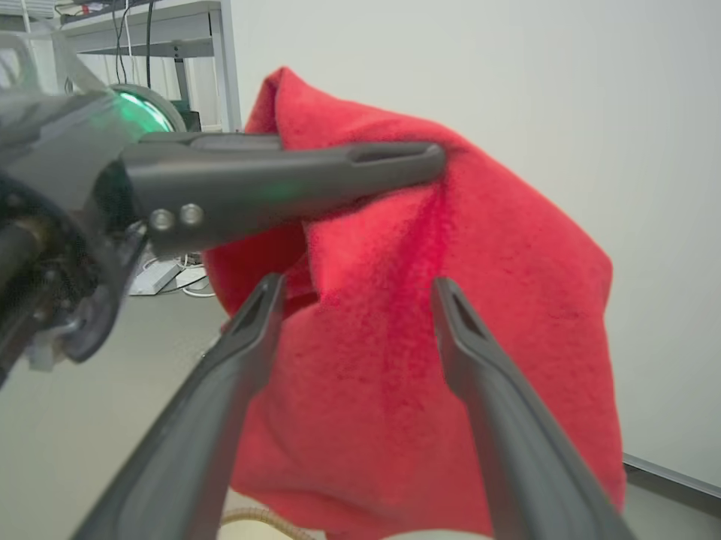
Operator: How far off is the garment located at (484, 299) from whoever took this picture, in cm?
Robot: 10.6
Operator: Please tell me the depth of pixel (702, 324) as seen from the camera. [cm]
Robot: 44.8
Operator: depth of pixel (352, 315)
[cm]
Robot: 9.3
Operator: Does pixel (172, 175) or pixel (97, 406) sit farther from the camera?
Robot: pixel (97, 406)
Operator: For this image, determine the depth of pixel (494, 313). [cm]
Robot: 10.6
